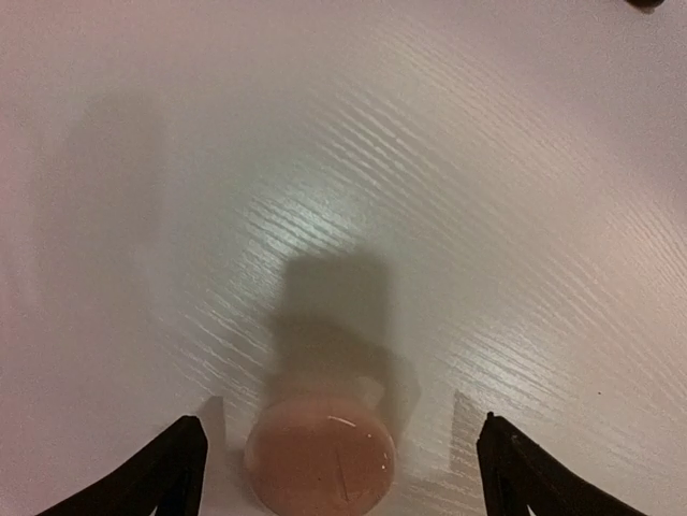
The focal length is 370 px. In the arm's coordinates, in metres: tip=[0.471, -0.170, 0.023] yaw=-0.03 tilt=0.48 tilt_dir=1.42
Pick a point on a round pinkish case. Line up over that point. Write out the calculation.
Round pinkish case: at (320, 466)
Where the gripper would land: (341, 436)
Offset right in the picture ≈ -0.006 m
Offset up in the picture ≈ -0.009 m
Picture right, in the arm's axes = (cos(yaw), sin(yaw)) = (cos(-0.03), sin(-0.03)) = (1.000, -0.030)
Picture up, in the arm's axes = (-sin(yaw), cos(yaw)) = (0.030, 1.000)
Move = offset right × picture right + offset up × picture up = -0.006 × (1.000, -0.030) + (-0.009) × (0.030, 1.000) = (-0.006, -0.009) m
Target = tip + move = (0.471, -0.170) + (-0.006, -0.009) = (0.465, -0.179) m
Distance to move = √((-0.006)² + (-0.009)²) = 0.011 m
Lined up already (within 0.02 m)? 0.011 < 0.02, so yes
